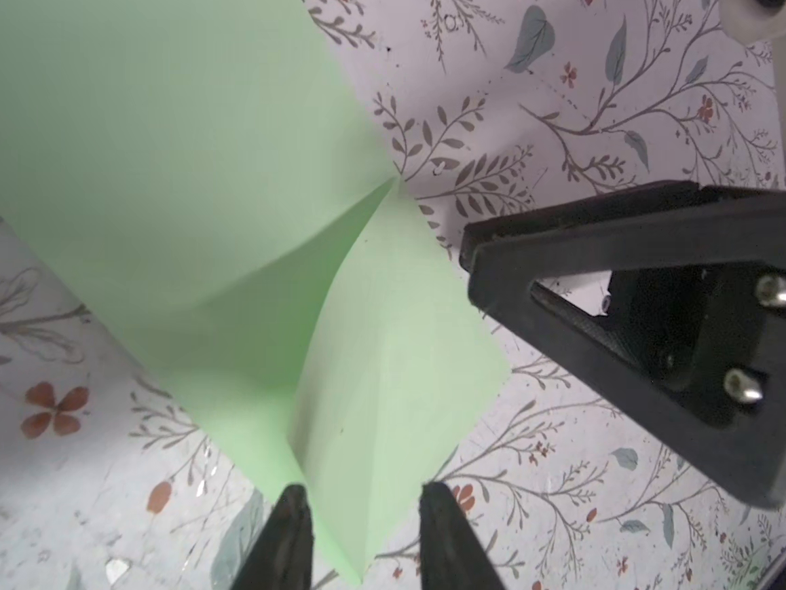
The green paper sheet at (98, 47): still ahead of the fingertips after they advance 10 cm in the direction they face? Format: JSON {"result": false}
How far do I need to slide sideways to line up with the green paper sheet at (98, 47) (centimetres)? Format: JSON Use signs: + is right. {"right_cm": -6.7}
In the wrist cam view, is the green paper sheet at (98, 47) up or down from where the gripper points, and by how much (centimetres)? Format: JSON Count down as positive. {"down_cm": -7.9}
